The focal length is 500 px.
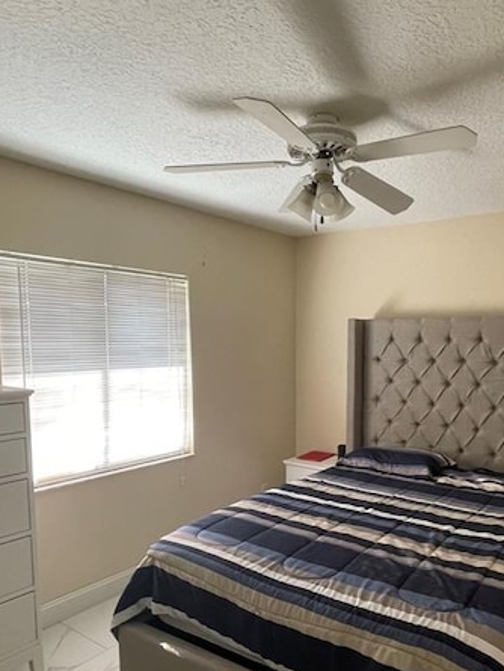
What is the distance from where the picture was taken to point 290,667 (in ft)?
5.24

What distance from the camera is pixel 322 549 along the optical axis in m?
2.01

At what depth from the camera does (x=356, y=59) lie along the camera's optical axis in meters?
1.73

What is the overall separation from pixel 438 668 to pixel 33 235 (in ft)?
8.87

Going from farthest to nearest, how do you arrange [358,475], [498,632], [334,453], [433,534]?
[334,453] → [358,475] → [433,534] → [498,632]

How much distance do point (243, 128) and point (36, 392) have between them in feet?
5.70

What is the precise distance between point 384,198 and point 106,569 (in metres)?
2.66

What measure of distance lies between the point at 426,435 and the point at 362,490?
827 millimetres

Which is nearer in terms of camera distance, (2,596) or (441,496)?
(2,596)

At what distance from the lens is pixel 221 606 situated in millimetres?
1830

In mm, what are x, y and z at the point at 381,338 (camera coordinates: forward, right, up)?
(3683, 982, -44)

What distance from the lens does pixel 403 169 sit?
8.66 ft

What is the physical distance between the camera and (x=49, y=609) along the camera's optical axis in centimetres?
280

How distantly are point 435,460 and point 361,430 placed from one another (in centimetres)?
74

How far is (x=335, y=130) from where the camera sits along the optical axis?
2031 mm

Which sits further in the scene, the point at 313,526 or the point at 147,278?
the point at 147,278

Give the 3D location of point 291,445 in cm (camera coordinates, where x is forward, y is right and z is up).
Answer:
(441, 38, -101)

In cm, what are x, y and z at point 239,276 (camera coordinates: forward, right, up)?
(393, -6, 41)

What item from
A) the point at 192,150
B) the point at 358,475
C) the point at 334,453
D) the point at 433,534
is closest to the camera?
the point at 433,534

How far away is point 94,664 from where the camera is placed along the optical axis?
2440mm

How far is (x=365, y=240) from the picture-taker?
13.1 feet

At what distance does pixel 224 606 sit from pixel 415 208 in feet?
8.81

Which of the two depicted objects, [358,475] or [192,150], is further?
[358,475]
